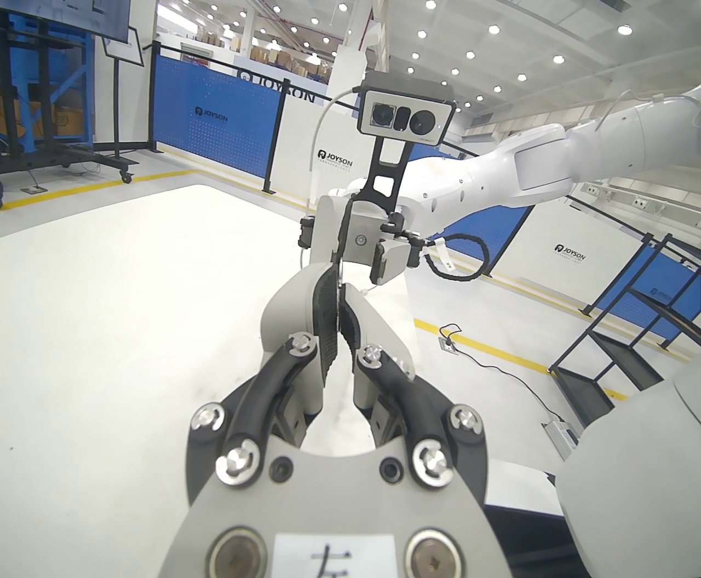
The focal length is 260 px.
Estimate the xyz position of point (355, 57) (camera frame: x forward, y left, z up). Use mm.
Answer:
(4388, -258, 4084)

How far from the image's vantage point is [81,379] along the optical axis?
20.8 cm

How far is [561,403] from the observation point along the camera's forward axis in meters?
1.664

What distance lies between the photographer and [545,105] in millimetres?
5077

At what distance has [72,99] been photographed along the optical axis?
201.3 centimetres

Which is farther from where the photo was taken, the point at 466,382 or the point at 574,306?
the point at 574,306

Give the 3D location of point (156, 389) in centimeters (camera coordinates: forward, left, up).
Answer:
(22.7, 16.5, -8.9)

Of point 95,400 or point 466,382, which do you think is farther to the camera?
point 466,382

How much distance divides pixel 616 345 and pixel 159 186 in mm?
3685

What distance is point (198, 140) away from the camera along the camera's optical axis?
10.027 ft

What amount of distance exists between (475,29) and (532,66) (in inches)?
50.63

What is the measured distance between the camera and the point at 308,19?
5.088 metres

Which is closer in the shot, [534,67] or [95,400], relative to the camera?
[95,400]

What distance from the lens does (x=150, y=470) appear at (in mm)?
180

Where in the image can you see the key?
(339, 268)

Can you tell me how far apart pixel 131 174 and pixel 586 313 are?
5473mm

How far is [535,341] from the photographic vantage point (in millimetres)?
2290

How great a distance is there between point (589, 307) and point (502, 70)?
4.835m
